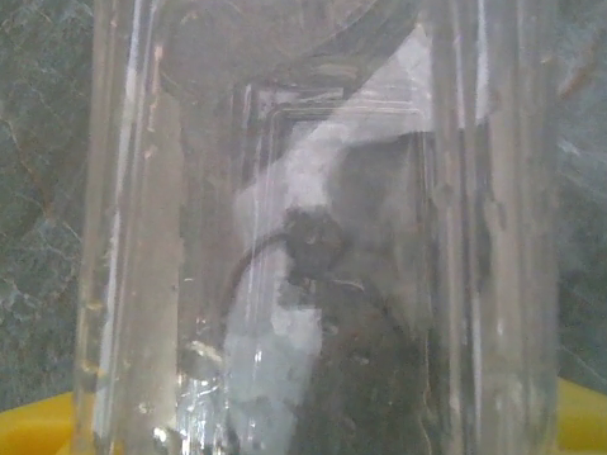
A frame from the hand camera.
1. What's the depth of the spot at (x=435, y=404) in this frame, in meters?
0.102 m
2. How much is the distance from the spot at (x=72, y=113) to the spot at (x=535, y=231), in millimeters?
116 mm
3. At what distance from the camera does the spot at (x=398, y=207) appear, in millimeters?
104 mm
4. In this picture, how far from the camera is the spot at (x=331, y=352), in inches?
4.1 in
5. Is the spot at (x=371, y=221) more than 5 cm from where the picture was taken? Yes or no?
yes
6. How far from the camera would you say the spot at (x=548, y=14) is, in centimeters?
10.3 cm
